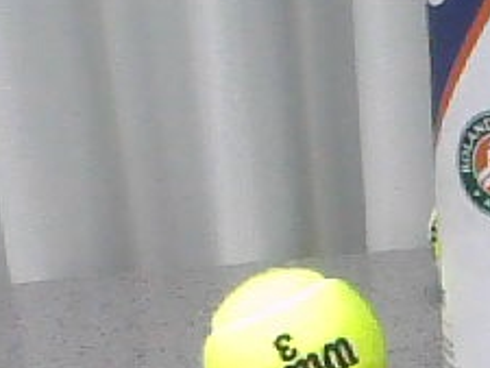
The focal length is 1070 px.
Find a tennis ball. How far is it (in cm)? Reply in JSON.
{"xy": [297, 340], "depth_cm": 37.0}
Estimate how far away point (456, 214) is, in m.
0.312
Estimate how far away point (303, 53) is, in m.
0.659
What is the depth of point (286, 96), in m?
0.660
